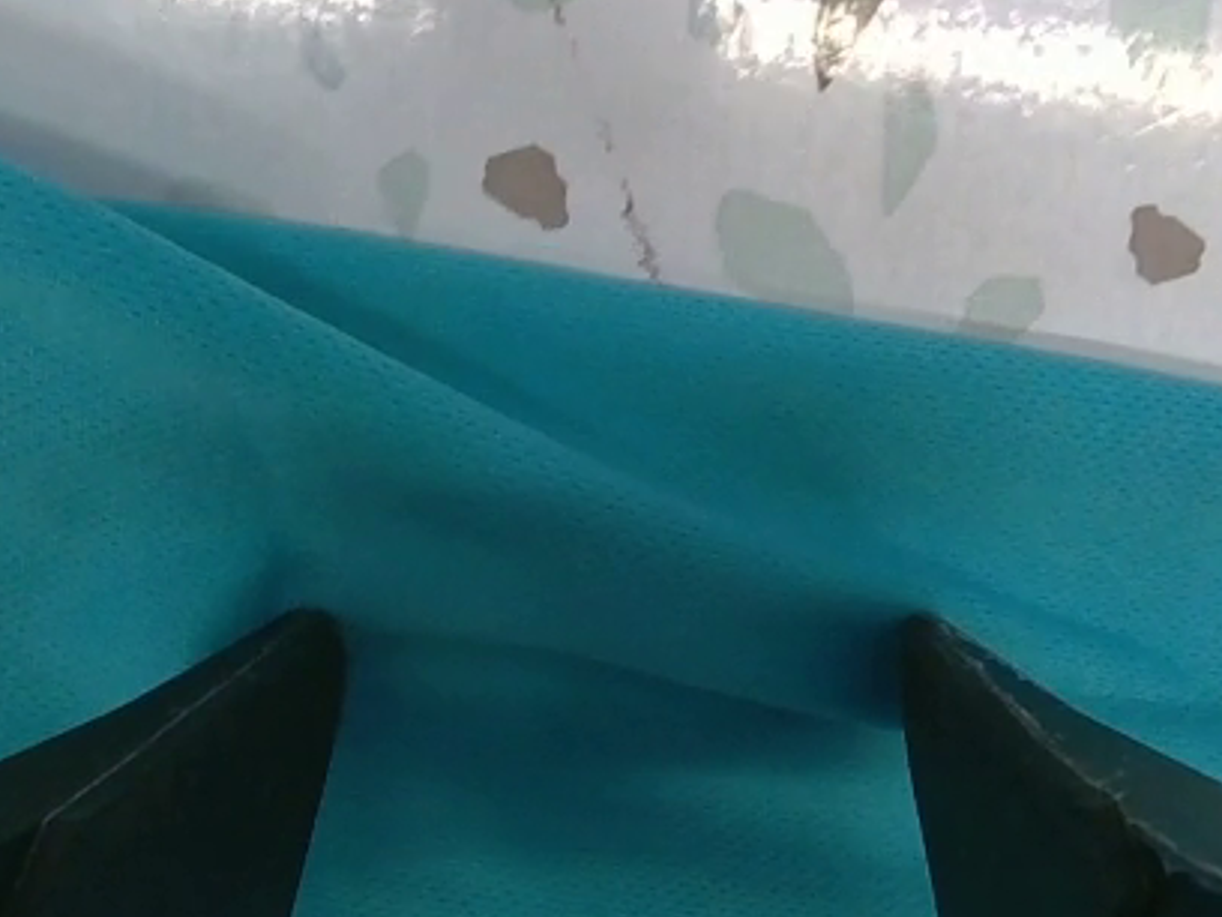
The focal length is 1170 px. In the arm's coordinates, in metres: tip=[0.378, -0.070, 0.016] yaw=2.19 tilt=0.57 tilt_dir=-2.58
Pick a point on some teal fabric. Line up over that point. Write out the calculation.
Teal fabric: at (40, 439)
Spot straight below the gripper: (616, 643)
Gap right in the image ≈ -0.066 m
Gap up in the image ≈ 0.028 m
Image right, in the arm's axes = (cos(yaw), sin(yaw)) = (cos(2.19), sin(2.19)) = (-0.580, 0.814)
Image up, in the arm's axes = (-sin(yaw), cos(yaw)) = (-0.814, -0.580)
Move = gap right * image right + gap up * image up = -0.066 * (-0.580, 0.814) + 0.028 * (-0.814, -0.580) = (0.015, -0.070) m
Target = tip + move = (0.378, -0.070) + (0.015, -0.070) = (0.393, -0.140) m
Distance to move = sqrt(0.015^2 + (-0.070)^2) = 0.072 m
Lined up before moving (within 0.02 m)? 0.072 >= 0.02, so no
